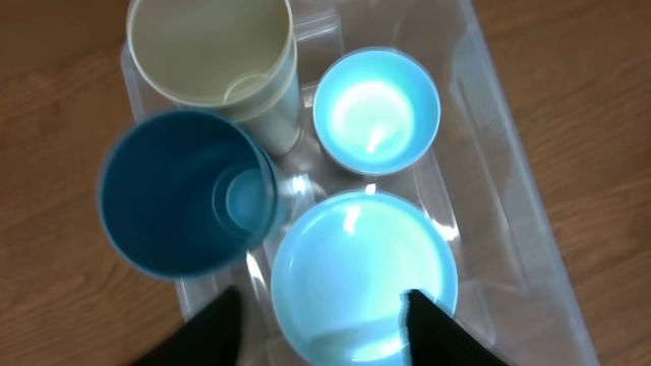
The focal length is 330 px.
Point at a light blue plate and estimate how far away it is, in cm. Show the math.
Location: (364, 250)
Edge pixels: (272, 279), (457, 279)
Size in the image = 457 - 272 = 185 px
Real size: about 18.9 cm
Distance = focal length * real size / size in the image = 330 * 18.9 / 185 = 33.7 cm
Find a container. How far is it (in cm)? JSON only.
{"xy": [469, 184], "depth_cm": 37.7}
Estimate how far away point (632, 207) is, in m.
0.370
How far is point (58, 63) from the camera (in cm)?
40.1
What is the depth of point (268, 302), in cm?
37.1
